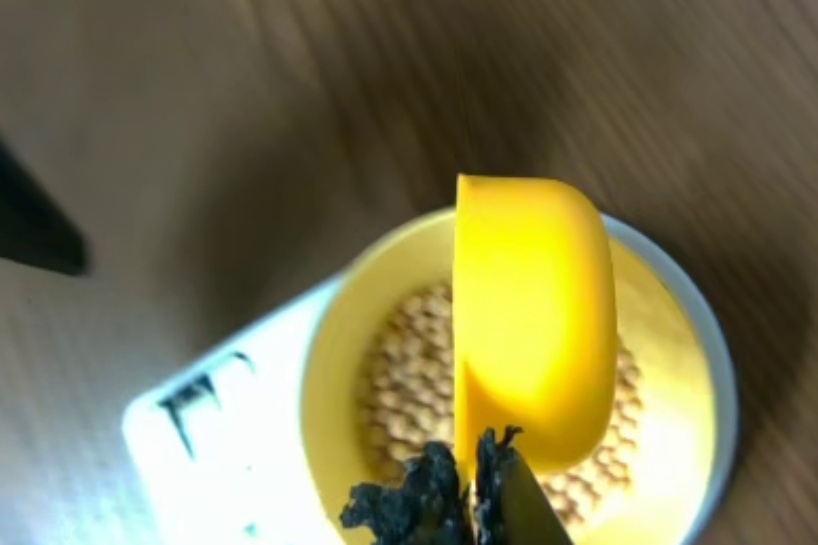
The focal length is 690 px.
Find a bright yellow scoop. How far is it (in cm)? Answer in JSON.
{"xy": [535, 334], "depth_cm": 11.8}
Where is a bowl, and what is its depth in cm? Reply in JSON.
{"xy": [635, 535], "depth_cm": 20.4}
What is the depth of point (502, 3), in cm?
31.3
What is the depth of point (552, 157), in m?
0.294
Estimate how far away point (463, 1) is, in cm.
31.5
